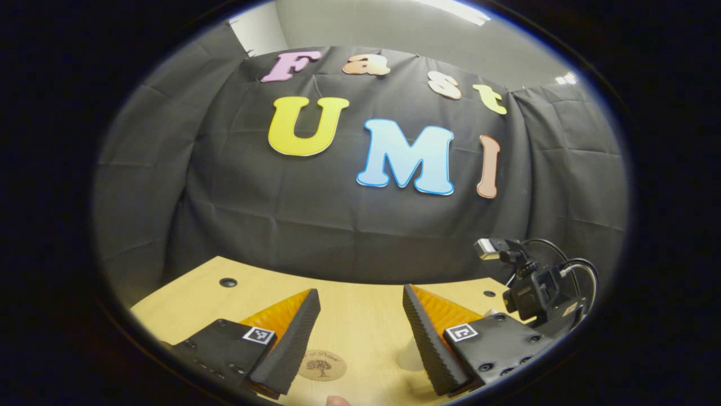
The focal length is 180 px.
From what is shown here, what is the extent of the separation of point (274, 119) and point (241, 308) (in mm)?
874

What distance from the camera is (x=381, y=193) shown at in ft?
2.336

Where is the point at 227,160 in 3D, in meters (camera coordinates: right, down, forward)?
(-0.633, -0.257, 0.671)

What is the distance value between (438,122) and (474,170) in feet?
0.991

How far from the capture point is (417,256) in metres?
0.701

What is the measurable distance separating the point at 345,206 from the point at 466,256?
2.037ft

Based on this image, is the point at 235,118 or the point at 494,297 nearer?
the point at 494,297

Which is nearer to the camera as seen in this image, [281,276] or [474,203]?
[281,276]

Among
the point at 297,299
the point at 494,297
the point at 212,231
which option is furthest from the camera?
the point at 212,231

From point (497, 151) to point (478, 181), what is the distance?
9.79 inches

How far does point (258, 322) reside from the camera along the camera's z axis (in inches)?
2.94

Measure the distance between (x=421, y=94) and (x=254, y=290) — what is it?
46.40 inches

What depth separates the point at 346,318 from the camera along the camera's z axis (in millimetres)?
385

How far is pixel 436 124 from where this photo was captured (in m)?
0.711

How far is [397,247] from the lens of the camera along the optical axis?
2.290ft

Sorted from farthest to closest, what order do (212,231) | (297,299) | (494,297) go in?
(212,231) → (494,297) → (297,299)

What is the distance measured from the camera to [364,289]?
1.895ft

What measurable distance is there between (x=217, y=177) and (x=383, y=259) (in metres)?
0.882

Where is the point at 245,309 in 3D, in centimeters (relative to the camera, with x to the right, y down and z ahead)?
(-27.7, 28.1, 30.3)

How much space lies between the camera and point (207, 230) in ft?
2.123

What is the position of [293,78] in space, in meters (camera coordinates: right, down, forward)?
(-0.378, -0.833, 0.723)

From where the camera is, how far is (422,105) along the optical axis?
28.43 inches

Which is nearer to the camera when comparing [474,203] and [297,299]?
[297,299]
